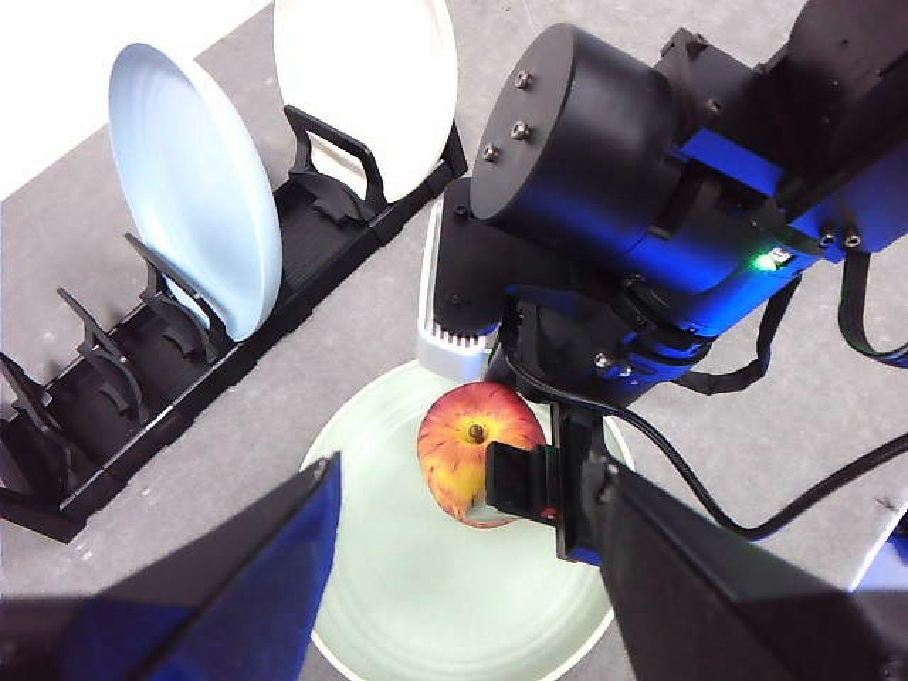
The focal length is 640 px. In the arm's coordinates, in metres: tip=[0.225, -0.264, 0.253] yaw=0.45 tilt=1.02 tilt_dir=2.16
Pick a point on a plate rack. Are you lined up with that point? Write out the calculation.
Plate rack: pixel (172, 385)
Going straight down, the gripper lands: below the image
Gap right in the image ≈ -0.266 m
Gap up in the image ≈ 0.199 m
Image right, in the arm's axes = (cos(yaw), sin(yaw)) = (cos(0.45), sin(0.45)) = (0.900, 0.435)
Image up, in the arm's axes = (-sin(yaw), cos(yaw)) = (-0.435, 0.900)
Move = gap right * image right + gap up * image up = -0.266 * (0.900, 0.435) + 0.199 * (-0.435, 0.900) = (-0.326, 0.063) m
Target = tip + move = (0.225, -0.264) + (-0.326, 0.063) = (-0.101, -0.201) m
Distance to move = sqrt((-0.326)^2 + 0.063^2) = 0.332 m
Lined up (within 0.02 m)? 0.332 >= 0.02, so no
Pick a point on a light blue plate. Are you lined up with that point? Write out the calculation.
Light blue plate: pixel (200, 186)
Going straight down, the gripper lands: below the image
Gap right in the image ≈ -0.218 m
Gap up in the image ≈ 0.304 m
Image right, in the arm's axes = (cos(yaw), sin(yaw)) = (cos(0.45), sin(0.45)) = (0.900, 0.435)
Image up, in the arm's axes = (-sin(yaw), cos(yaw)) = (-0.435, 0.900)
Move = gap right * image right + gap up * image up = -0.218 * (0.900, 0.435) + 0.304 * (-0.435, 0.900) = (-0.328, 0.179) m
Target = tip + move = (0.225, -0.264) + (-0.328, 0.179) = (-0.103, -0.085) m
Distance to move = sqrt((-0.328)^2 + 0.179^2) = 0.374 m
Lined up (within 0.02 m)? 0.374 >= 0.02, so no
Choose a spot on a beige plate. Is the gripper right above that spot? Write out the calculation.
Beige plate: pixel (362, 73)
Going straight down, the gripper lands: below the image
Gap right in the image ≈ -0.108 m
Gap up in the image ≈ 0.410 m
Image right, in the arm's axes = (cos(yaw), sin(yaw)) = (cos(0.45), sin(0.45)) = (0.900, 0.435)
Image up, in the arm's axes = (-sin(yaw), cos(yaw)) = (-0.435, 0.900)
Move = gap right * image right + gap up * image up = -0.108 * (0.900, 0.435) + 0.410 * (-0.435, 0.900) = (-0.276, 0.322) m
Target = tip + move = (0.225, -0.264) + (-0.276, 0.322) = (-0.051, 0.058) m
Distance to move = sqrt((-0.276)^2 + 0.322^2) = 0.424 m
Lined up (within 0.02 m)? 0.424 >= 0.02, so no
